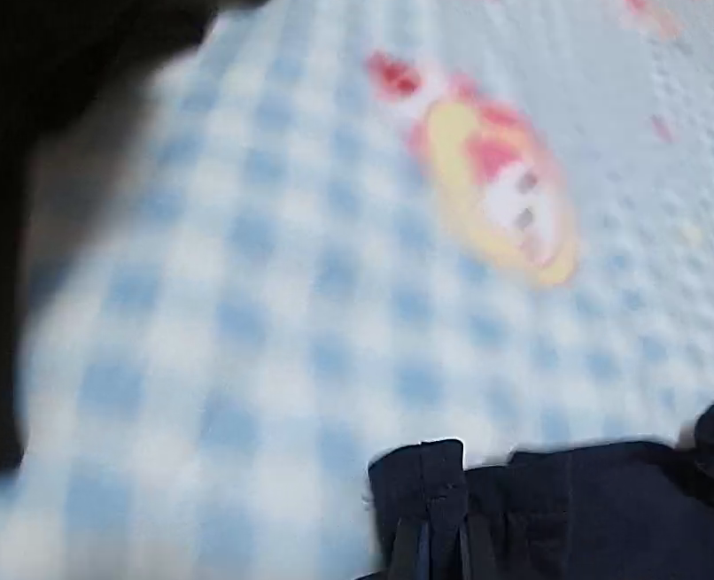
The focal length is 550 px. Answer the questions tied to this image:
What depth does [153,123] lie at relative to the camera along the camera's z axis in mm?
178

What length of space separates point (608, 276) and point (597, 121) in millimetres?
200

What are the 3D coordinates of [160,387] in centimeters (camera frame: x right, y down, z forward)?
(-4.9, 2.2, 12.7)

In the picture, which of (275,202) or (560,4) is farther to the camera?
(560,4)

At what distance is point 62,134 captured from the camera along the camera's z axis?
0.164 m

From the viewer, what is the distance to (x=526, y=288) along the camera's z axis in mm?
217

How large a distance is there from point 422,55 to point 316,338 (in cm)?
19.7

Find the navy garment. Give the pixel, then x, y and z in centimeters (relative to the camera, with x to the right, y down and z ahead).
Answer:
(631,537), at (9.5, 8.5, 15.8)

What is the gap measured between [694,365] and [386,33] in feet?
0.830

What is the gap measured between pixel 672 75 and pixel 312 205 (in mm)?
595

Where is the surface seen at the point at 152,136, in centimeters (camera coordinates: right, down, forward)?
(-7.1, -5.4, 17.4)

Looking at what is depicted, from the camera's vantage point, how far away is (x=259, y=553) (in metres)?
0.115

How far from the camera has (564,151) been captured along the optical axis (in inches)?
12.97

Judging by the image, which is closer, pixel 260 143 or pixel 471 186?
pixel 260 143

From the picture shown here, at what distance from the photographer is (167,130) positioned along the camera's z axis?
7.00 inches

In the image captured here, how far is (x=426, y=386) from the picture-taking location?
0.166 meters

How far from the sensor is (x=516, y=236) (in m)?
0.232

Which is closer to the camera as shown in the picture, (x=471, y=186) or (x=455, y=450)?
(x=455, y=450)
